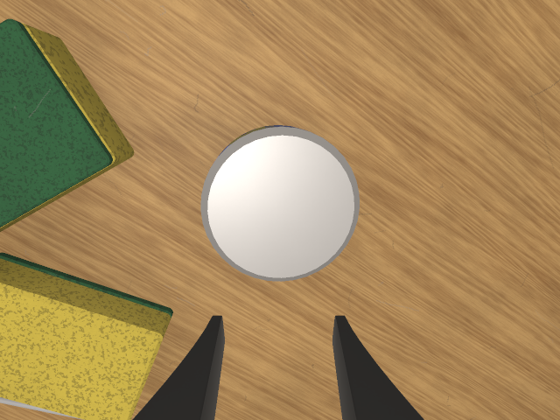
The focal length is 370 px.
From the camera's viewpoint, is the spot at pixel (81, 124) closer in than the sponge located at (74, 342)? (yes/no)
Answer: Yes.
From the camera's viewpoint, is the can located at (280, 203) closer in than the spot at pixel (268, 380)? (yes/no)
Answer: Yes.
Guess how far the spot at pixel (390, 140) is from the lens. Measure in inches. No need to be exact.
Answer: Approximately 9 inches.
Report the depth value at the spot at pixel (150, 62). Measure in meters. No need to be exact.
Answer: That's 0.20 meters.
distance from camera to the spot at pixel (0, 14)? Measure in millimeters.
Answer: I'd estimate 190 millimeters.
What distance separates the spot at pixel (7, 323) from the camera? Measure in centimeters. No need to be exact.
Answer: About 20 centimeters from the camera.
